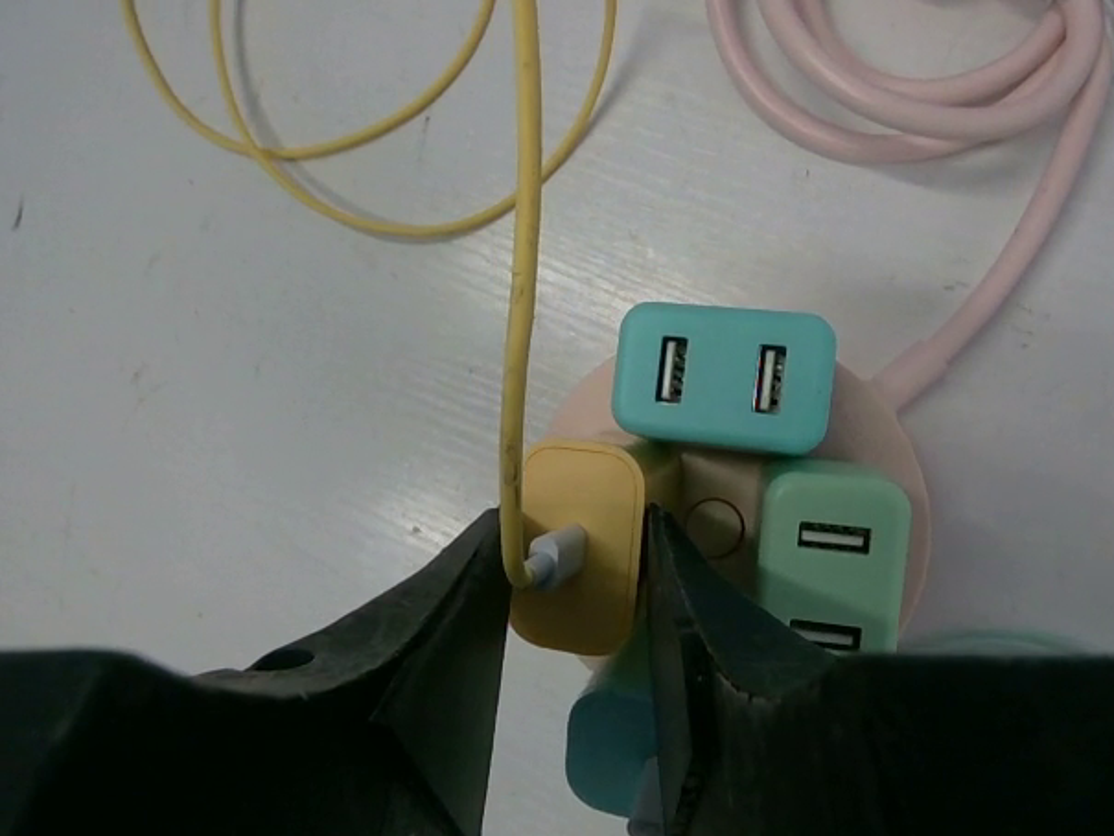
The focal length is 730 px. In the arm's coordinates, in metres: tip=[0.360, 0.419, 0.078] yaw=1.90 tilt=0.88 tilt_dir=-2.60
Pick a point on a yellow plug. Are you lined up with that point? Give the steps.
Yellow plug: pixel (599, 483)
Going straight down, the gripper lands at: (577, 527)
Offset right in the image ~ 0.009 m
Offset up in the image ~ 0.011 m
Image right, in the arm's axes = (cos(yaw), sin(yaw)) = (cos(1.90), sin(1.90)) = (-0.323, 0.946)
Image up, in the arm's axes = (-sin(yaw), cos(yaw)) = (-0.946, -0.323)
Move = offset right * image right + offset up * image up = 0.009 * (-0.323, 0.946) + 0.011 * (-0.946, -0.323) = (-0.013, 0.005) m
Target = tip + move = (0.360, 0.419) + (-0.013, 0.005) = (0.347, 0.424) m
Length of the move = sqrt((-0.013)**2 + 0.005**2) = 0.014 m
Lined up (within 0.02 m)? 0.014 < 0.02, so yes
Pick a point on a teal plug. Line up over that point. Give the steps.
Teal plug: pixel (833, 547)
Going straight down, the gripper lands at: (577, 527)
Offset right in the image ~ 0.050 m
Offset up in the image ~ -0.001 m
Image right, in the arm's axes = (cos(yaw), sin(yaw)) = (cos(1.90), sin(1.90)) = (-0.323, 0.946)
Image up, in the arm's axes = (-sin(yaw), cos(yaw)) = (-0.946, -0.323)
Move = offset right * image right + offset up * image up = 0.050 * (-0.323, 0.946) + (-0.001) * (-0.946, -0.323) = (-0.015, 0.048) m
Target = tip + move = (0.360, 0.419) + (-0.015, 0.048) = (0.345, 0.467) m
Length of the move = sqrt((-0.015)**2 + 0.048**2) = 0.050 m
Already lined up (within 0.02 m)? 0.050 >= 0.02, so no
